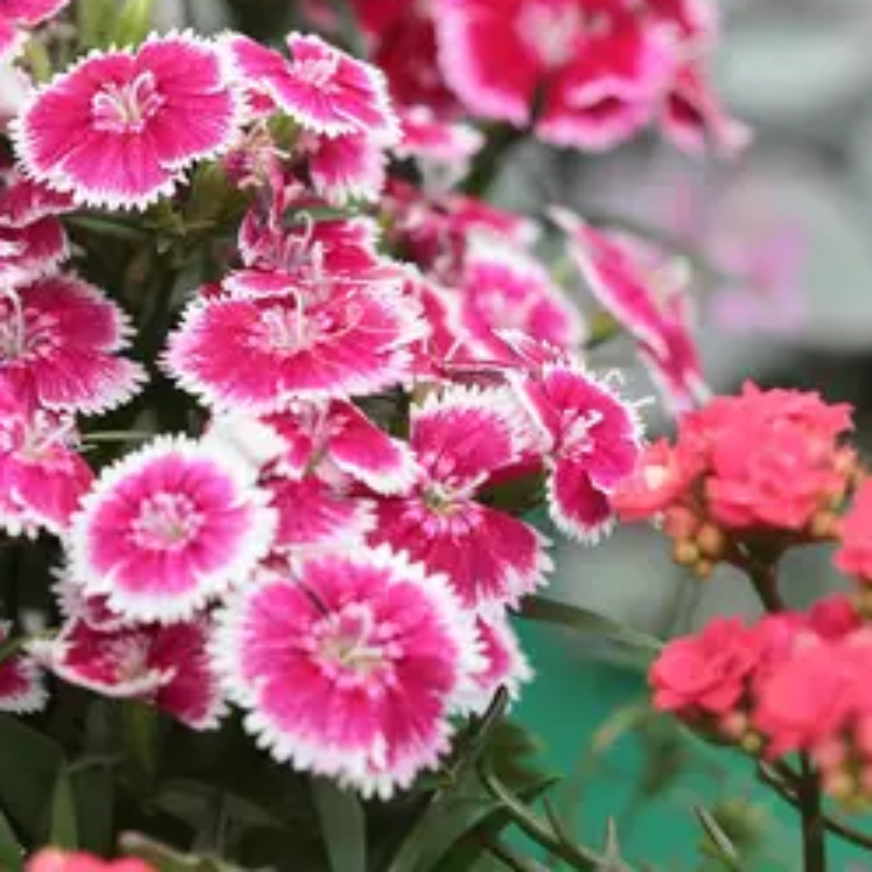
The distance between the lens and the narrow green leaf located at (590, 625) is 49.4cm.
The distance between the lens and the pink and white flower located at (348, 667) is 45.1cm.
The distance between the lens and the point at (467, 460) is 48.4cm.
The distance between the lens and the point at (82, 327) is 49.0cm.
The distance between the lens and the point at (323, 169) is 50.5cm.
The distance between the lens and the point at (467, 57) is 57.7cm.
